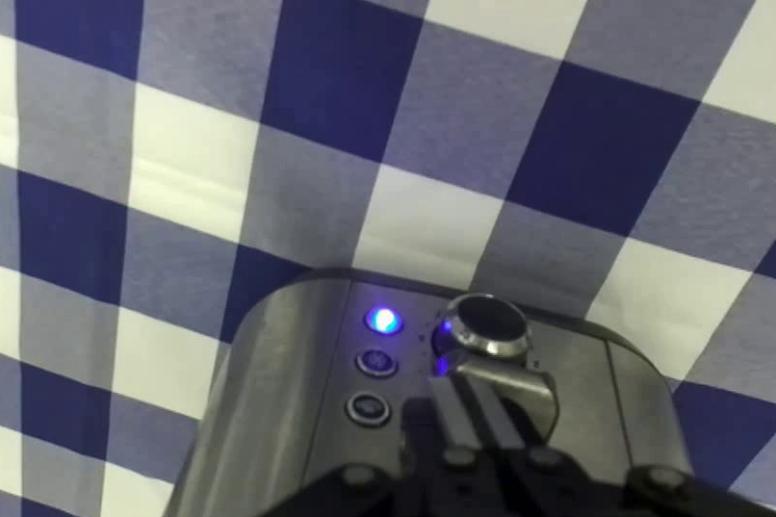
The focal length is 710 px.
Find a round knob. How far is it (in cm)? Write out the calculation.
Position in the image: (485, 328)
Opposite edges: (442, 320), (528, 330)
Apparent size = √((528 - 442)² + (330 - 320)²) = 87 px
Real size ≈ 2.3 cm
Distance from the camera = focal length · real size / apparent size = 710 · 2.3 / 87 = 18.8 cm
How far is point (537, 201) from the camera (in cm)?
21.9
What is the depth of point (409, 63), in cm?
20.3
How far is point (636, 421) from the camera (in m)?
0.194
